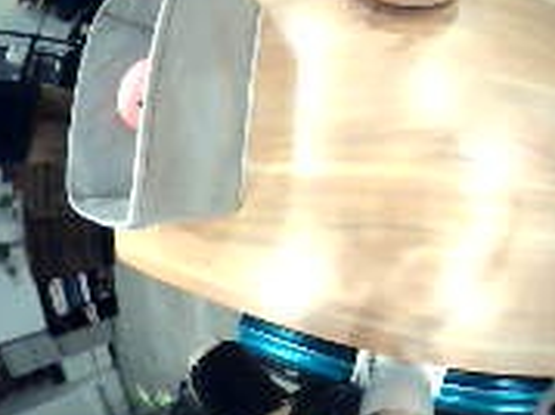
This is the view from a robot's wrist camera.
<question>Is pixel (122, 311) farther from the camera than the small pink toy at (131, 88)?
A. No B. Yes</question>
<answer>B</answer>
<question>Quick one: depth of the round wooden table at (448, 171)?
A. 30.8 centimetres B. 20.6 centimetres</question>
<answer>B</answer>
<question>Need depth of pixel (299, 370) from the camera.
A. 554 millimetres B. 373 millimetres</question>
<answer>B</answer>
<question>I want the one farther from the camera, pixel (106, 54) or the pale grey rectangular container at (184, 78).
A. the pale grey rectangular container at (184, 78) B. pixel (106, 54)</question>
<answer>B</answer>
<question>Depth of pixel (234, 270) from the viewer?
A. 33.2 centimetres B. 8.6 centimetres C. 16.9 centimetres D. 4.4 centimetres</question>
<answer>A</answer>
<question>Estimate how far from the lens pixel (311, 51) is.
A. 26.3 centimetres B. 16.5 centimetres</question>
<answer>A</answer>
